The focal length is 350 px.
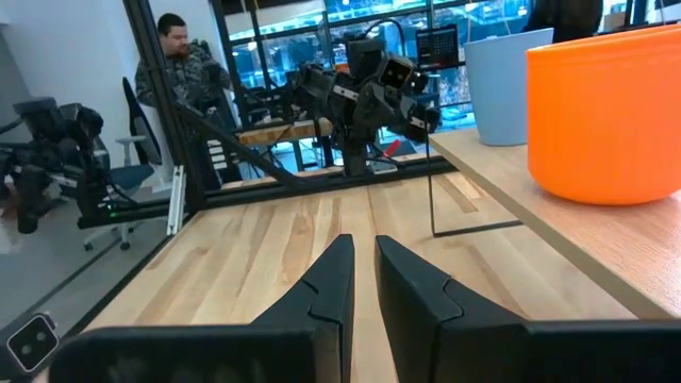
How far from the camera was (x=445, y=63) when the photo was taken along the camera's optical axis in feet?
12.554

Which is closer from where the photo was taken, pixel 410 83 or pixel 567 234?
pixel 567 234

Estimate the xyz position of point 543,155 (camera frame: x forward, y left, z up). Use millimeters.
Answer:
(209, -125, 21)

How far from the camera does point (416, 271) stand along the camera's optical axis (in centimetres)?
8.0

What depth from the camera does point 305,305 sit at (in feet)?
0.208

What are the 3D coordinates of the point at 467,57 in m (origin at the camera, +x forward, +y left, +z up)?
(0.337, -0.126, 0.130)

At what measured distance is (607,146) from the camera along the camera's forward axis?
0.578 ft

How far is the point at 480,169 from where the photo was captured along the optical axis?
0.294m

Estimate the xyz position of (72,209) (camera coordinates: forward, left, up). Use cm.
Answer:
(76.3, 58.9, -4.0)

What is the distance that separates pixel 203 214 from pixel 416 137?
47.3 centimetres

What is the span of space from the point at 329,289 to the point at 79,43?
4348mm

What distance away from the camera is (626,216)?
0.185 meters

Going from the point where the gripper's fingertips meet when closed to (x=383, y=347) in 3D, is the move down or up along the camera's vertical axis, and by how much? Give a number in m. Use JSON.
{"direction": "down", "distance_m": 0.127}

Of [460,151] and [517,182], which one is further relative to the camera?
[460,151]

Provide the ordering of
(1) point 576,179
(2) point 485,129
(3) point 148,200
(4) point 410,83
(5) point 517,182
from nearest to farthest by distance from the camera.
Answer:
(1) point 576,179 → (5) point 517,182 → (2) point 485,129 → (4) point 410,83 → (3) point 148,200

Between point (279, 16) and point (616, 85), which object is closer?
point (616, 85)

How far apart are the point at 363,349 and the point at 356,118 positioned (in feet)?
1.211

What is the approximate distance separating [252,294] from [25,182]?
0.554 m

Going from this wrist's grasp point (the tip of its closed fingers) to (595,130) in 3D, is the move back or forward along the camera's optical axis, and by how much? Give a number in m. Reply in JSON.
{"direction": "forward", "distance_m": 0.067}

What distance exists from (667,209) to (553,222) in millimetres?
58

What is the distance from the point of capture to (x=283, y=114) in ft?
6.810

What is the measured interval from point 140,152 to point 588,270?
3.868 metres

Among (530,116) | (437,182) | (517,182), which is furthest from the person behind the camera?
(437,182)

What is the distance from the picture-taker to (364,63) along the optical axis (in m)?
0.581

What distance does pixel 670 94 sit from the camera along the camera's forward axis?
0.159 m

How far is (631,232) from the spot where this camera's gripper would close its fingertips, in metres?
0.148

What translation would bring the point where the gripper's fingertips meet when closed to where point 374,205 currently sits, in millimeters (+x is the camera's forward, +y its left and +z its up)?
(531, -55, -8)
